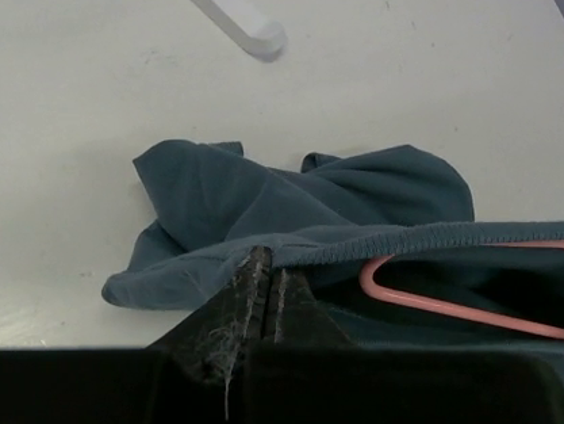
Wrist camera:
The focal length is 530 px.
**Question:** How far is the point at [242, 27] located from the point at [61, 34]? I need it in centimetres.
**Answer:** 14.4

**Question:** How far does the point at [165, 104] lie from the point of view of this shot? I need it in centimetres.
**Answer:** 42.4

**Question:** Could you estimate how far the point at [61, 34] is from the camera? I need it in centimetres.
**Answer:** 40.5

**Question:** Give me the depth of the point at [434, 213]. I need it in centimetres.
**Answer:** 43.6

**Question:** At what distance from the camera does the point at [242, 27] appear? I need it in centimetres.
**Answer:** 45.1

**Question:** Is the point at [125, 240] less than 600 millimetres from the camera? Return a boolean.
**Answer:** True

